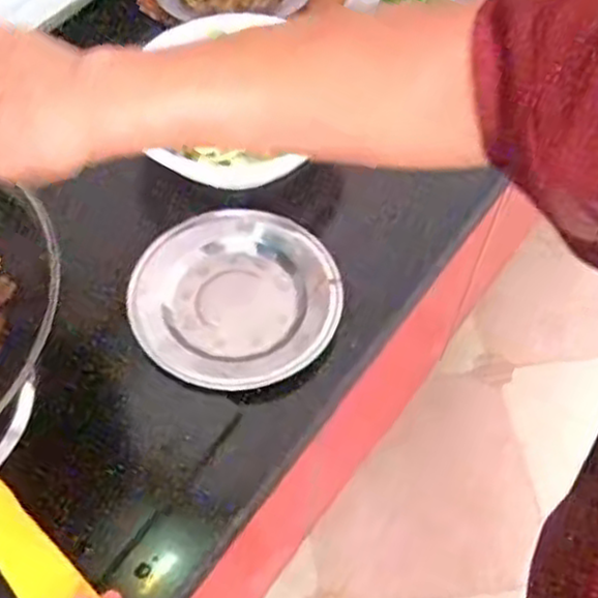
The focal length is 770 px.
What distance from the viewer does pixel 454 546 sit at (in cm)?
159.6

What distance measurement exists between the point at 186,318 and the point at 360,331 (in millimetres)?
175

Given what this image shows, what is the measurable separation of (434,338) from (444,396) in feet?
0.404

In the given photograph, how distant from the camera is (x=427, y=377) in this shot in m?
1.652

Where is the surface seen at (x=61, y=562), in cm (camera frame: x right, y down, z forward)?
(-13.8, 15.4, 44.0)

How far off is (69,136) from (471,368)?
1360 millimetres

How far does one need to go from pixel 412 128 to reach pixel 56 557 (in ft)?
1.021

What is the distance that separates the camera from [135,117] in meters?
0.388

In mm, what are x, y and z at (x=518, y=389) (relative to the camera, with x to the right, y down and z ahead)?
(452, 187, 1640)

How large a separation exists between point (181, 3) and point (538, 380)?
1.053 meters

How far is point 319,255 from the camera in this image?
791 millimetres

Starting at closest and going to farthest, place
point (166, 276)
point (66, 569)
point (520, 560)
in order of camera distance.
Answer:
point (66, 569), point (166, 276), point (520, 560)

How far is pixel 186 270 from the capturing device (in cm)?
78.7

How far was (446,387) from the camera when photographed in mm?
1645

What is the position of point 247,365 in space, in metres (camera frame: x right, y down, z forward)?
(-0.049, 0.063, 0.729)

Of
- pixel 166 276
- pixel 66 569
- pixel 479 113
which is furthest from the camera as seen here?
pixel 166 276

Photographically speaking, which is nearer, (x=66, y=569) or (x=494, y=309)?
(x=66, y=569)

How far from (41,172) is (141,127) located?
0.060 m

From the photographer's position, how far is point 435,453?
5.367 feet

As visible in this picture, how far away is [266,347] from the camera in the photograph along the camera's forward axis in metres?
0.763

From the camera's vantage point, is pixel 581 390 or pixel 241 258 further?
pixel 581 390

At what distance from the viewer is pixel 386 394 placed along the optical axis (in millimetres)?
1641
